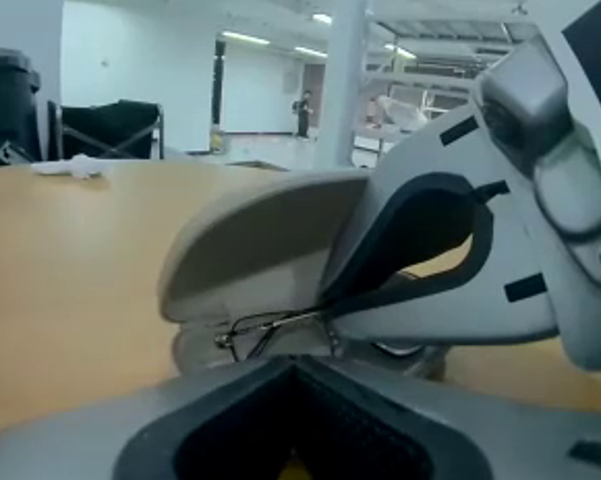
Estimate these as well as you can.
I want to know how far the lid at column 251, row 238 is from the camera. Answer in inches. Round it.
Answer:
5 inches from the camera.
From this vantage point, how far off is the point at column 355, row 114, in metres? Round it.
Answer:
That's 2.24 metres.
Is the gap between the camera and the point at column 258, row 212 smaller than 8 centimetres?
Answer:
no
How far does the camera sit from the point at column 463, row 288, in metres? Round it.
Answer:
0.11 metres, roughly.
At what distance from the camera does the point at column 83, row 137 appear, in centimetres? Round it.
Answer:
The depth is 114 centimetres.
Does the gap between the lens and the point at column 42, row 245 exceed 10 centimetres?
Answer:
yes
